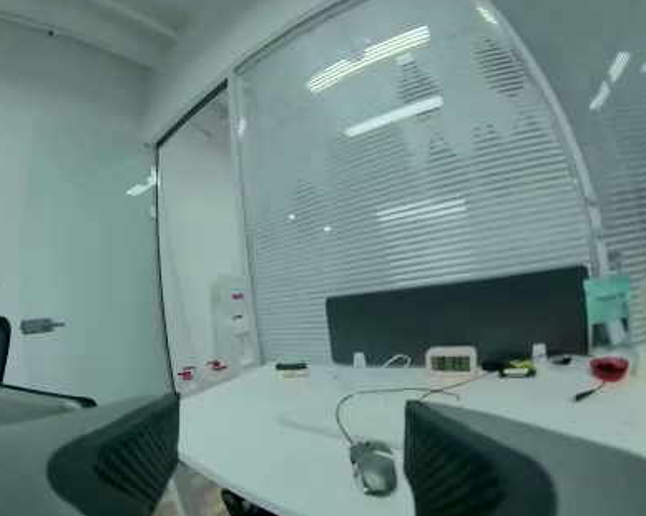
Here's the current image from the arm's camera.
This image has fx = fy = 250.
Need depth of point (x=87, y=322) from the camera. 101.6 cm
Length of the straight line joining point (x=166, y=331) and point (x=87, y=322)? 53.4 cm
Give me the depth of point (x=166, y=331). 146.1 cm
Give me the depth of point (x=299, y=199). 101.9 cm
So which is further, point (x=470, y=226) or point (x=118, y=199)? point (x=118, y=199)
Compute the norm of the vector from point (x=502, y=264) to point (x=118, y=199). 204.8 cm
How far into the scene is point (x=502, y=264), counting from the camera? 68.2 cm
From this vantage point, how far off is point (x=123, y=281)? 127.4 cm
